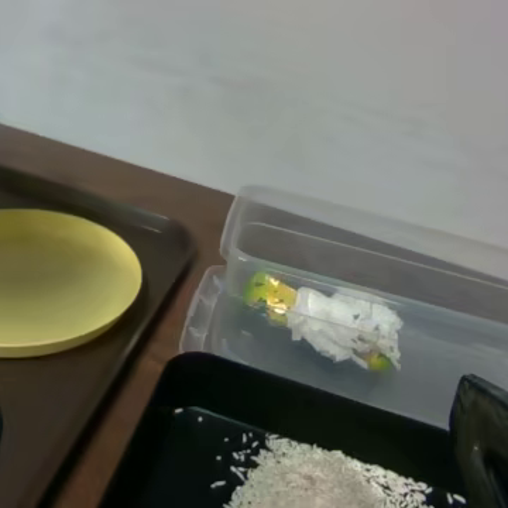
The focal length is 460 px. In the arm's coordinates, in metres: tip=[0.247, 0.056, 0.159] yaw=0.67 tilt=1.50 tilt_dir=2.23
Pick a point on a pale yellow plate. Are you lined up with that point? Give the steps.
Pale yellow plate: pixel (14, 281)
Spot straight below the gripper: below the picture
Error right in the picture ~ -0.141 m
Error up in the picture ~ 0.247 m
Picture right, in the arm's axes = (cos(yaw), sin(yaw)) = (cos(0.67), sin(0.67)) = (0.784, 0.621)
Picture up, in the arm's axes = (-sin(yaw), cos(yaw)) = (-0.621, 0.784)
Move = error right * picture right + error up * picture up = -0.141 * (0.784, 0.621) + 0.247 * (-0.621, 0.784) = (-0.264, 0.106) m
New position = tip + move = (0.247, 0.056) + (-0.264, 0.106) = (-0.017, 0.162) m
Distance to move = sqrt((-0.264)**2 + 0.106**2) = 0.284 m
Lined up (within 0.02 m)? 0.284 >= 0.02, so no
